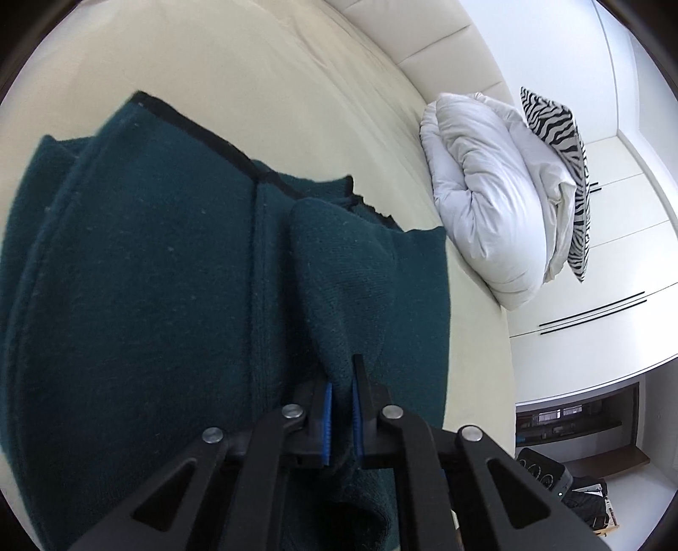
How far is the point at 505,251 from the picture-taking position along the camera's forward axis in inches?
17.79

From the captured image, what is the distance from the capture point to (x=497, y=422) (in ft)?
1.766

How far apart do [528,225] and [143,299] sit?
60.9cm

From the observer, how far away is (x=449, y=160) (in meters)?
0.562

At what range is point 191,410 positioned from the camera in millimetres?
84

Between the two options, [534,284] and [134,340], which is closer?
[134,340]

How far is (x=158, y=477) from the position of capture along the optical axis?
0.043 metres

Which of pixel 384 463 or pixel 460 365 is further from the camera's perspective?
pixel 460 365

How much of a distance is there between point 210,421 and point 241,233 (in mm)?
90

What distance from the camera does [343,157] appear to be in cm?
24.6

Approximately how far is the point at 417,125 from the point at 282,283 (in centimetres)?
87.6

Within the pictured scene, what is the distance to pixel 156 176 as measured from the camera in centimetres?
8.9

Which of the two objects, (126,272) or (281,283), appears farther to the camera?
(281,283)

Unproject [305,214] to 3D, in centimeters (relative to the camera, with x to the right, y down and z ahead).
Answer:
(-1.8, -4.0, 12.9)

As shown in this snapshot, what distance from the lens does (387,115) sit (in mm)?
473

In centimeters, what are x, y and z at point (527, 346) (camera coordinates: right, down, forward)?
(128.3, 36.4, 141.5)

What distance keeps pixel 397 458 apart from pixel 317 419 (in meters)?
0.029
